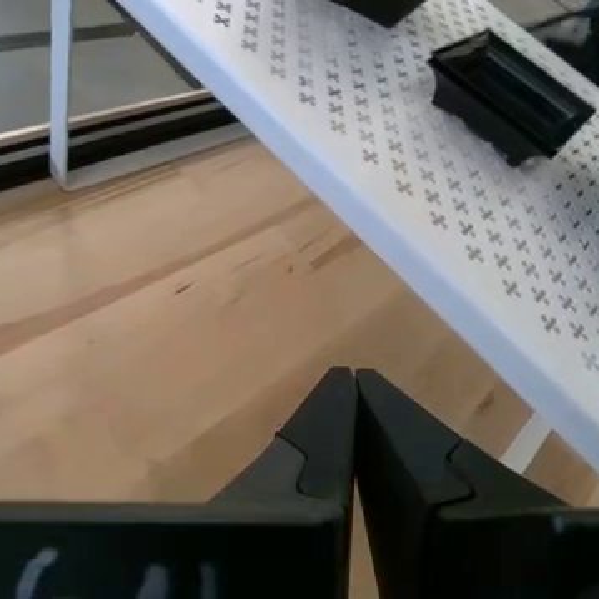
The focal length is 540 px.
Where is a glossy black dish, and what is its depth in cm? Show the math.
Pixel: (534, 100)
Opposite edges: (440, 49), (561, 143)
Apparent span = √((561 - 440)² + (143 - 49)²) = 153 px
Actual span ≈ 6.1 cm
Distance from the camera = focal length × actual span / apparent span = 540 × 6.1 / 153 = 21.5 cm
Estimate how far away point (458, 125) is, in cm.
21.9
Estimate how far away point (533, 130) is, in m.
0.221
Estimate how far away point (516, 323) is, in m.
0.160
